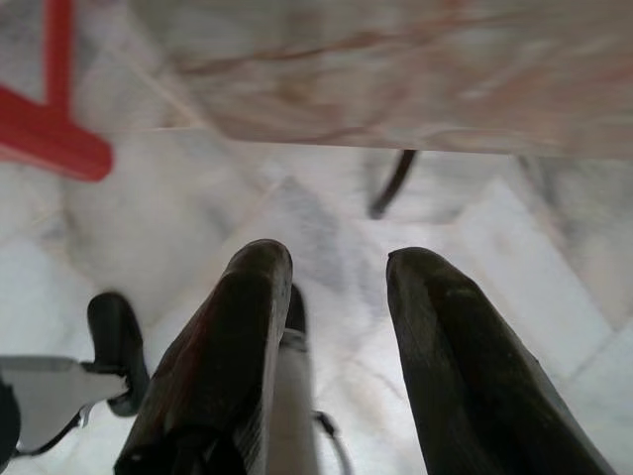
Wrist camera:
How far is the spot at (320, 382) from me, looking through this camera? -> 64.8 centimetres
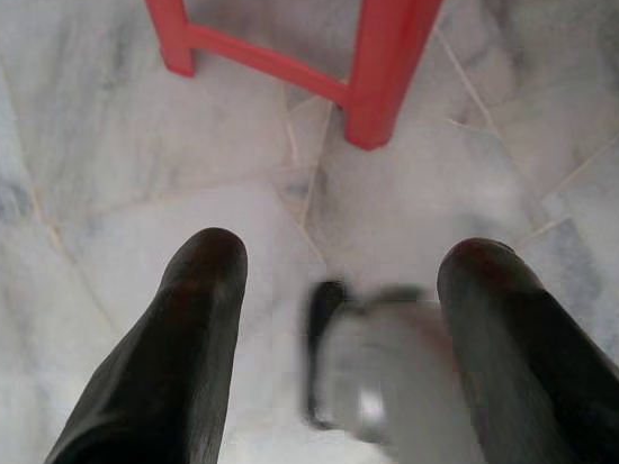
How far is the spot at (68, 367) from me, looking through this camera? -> 62.3 centimetres
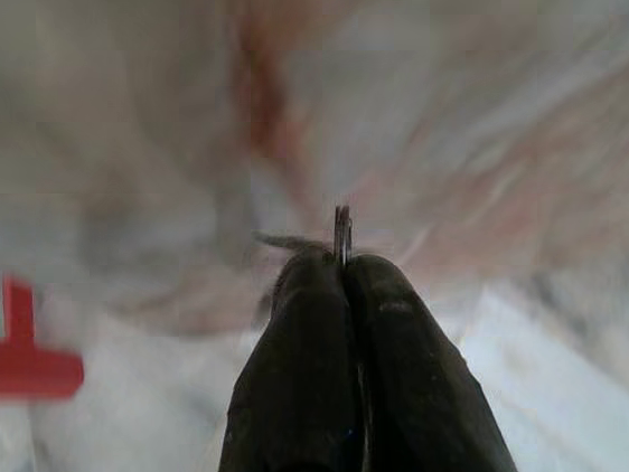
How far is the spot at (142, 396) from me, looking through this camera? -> 66.7 centimetres
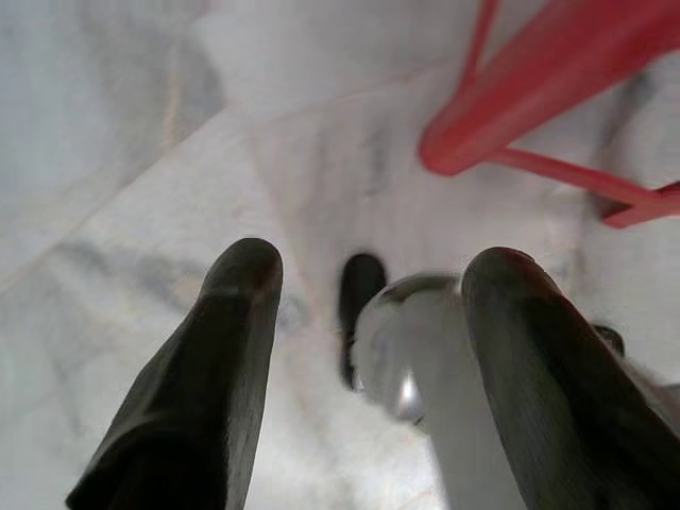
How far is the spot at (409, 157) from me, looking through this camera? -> 63.4 centimetres
